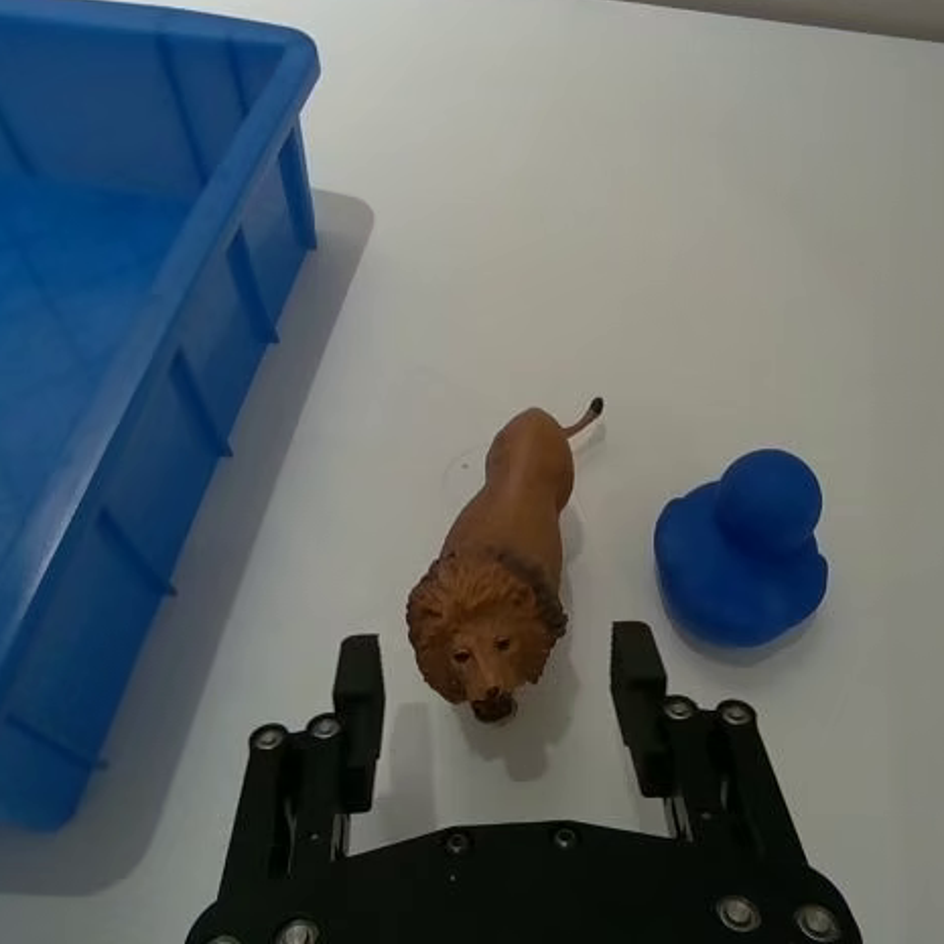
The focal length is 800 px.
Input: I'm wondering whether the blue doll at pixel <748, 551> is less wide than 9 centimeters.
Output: Yes.
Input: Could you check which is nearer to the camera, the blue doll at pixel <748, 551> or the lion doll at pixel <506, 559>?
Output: The lion doll.
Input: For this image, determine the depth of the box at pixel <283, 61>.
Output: 23.9 centimeters.
